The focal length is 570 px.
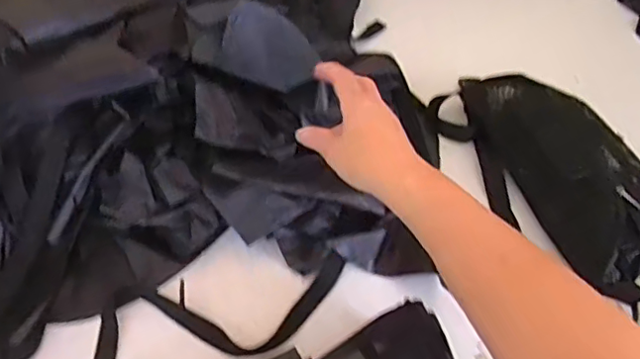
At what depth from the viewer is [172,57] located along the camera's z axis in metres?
0.589

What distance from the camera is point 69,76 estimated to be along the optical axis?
559 mm

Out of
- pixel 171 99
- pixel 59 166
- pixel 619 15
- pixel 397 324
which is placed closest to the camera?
pixel 397 324

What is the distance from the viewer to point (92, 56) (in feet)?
1.873

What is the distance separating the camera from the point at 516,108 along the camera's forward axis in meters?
0.698

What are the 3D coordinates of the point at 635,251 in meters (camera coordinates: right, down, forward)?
(0.303, 0.069, 0.555)

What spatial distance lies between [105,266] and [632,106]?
2.268 feet

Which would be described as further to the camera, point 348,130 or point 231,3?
point 231,3

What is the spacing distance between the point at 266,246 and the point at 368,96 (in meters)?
0.199

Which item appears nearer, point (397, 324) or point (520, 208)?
point (397, 324)

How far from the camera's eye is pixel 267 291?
21.84 inches

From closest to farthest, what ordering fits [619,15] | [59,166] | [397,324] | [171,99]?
[397,324], [59,166], [171,99], [619,15]

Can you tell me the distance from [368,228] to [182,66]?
259mm

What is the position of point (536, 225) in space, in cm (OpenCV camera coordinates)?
(23.2, 5.0, 61.6)

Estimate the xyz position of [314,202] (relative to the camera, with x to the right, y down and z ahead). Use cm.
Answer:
(-0.6, 2.3, 58.7)

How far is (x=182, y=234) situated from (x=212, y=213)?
0.036 metres

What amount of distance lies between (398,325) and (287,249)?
16.3cm

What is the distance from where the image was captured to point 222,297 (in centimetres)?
55.0

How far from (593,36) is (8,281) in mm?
807

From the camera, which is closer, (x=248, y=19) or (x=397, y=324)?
(x=397, y=324)

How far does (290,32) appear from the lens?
573 millimetres

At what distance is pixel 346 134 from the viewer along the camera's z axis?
0.467m

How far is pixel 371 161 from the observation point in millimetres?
444
